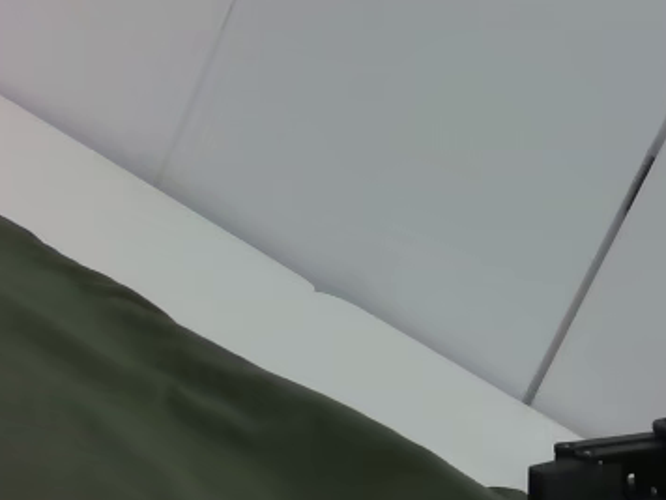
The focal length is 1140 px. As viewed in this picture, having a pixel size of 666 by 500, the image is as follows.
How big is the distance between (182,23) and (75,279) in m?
0.45

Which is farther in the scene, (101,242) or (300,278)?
(300,278)

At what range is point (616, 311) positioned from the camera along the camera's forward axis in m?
0.83

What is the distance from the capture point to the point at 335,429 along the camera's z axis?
1.641 ft

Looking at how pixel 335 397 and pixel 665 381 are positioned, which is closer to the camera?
pixel 335 397

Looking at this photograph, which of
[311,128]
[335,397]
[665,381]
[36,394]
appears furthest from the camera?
[311,128]

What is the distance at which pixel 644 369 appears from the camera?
82.2 centimetres

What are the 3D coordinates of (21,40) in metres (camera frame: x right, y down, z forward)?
(-0.296, -0.200, 1.095)

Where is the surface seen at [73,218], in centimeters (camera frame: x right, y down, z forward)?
(-17.6, -2.2, 77.9)

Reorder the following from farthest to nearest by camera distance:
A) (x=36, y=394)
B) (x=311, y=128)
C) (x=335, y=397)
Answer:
(x=311, y=128) > (x=335, y=397) > (x=36, y=394)

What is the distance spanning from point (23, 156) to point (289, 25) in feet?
0.82

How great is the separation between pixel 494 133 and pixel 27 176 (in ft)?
1.16

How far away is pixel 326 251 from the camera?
94.6 centimetres

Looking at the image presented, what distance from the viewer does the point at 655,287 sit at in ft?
2.69

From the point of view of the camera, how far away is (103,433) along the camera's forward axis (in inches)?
17.92

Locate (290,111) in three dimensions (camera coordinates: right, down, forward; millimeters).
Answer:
(-36, -118, 968)

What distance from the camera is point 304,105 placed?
963 mm

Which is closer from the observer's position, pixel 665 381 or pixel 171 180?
pixel 665 381

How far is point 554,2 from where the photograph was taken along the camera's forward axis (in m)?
0.87

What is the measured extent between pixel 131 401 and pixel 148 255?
0.948 ft

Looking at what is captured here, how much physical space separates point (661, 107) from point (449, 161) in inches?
6.55

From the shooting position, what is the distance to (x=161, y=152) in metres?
1.02

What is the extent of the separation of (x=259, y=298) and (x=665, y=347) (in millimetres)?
292
